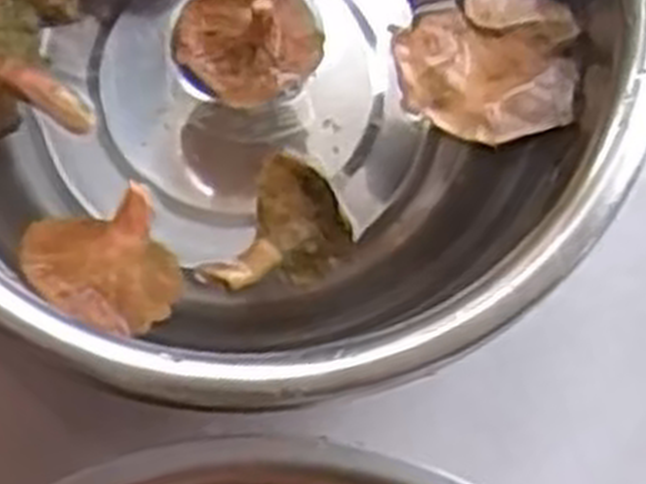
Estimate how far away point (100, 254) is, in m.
0.453
